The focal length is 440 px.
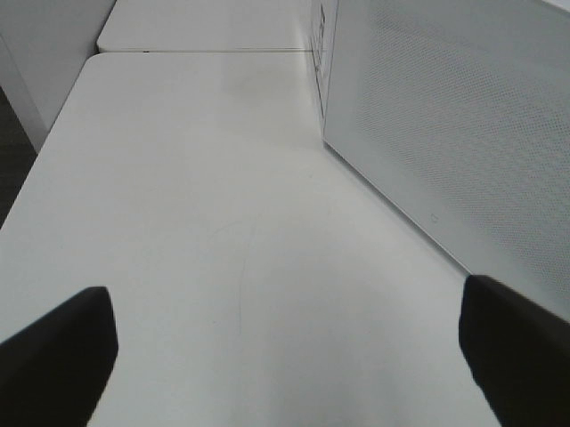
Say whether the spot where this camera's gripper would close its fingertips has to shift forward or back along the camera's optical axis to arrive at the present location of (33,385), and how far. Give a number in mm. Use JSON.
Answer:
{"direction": "back", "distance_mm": 36}

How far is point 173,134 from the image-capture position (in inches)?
21.96

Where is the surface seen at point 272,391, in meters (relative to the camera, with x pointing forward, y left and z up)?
(0.344, 0.008, -0.154)

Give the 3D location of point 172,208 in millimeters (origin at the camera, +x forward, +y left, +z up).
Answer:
(473, 119, -15)

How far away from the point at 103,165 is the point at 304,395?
0.344 metres

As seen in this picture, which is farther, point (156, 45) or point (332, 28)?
point (156, 45)

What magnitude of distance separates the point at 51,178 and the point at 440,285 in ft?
1.417

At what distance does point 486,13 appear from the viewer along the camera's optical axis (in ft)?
0.978

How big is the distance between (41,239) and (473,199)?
0.410m

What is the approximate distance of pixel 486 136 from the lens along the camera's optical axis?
1.107 feet

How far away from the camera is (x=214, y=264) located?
16.73 inches

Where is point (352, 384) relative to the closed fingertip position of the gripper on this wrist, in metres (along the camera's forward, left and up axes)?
(0.228, -0.054, -0.119)

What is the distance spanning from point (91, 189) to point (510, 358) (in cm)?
47.5

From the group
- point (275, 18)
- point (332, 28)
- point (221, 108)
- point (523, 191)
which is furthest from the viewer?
point (275, 18)

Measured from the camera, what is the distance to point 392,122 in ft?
1.390

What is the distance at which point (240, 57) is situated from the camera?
27.12 inches

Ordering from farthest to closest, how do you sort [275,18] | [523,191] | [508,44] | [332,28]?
[275,18] → [332,28] → [523,191] → [508,44]

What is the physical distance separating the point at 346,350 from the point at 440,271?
126mm

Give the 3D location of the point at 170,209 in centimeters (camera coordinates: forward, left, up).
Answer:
(47.3, 12.1, -1.6)

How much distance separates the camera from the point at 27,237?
0.445m

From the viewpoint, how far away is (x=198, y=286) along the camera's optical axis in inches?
16.06

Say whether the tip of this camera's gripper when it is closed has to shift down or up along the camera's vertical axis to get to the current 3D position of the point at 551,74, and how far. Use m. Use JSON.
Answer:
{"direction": "up", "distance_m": 0.107}

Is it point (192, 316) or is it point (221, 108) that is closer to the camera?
point (192, 316)

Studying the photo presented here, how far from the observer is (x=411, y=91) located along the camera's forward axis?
1.266 feet

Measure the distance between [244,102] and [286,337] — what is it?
1.132 feet

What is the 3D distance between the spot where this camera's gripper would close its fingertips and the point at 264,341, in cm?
26.9

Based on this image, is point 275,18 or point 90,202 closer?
point 90,202
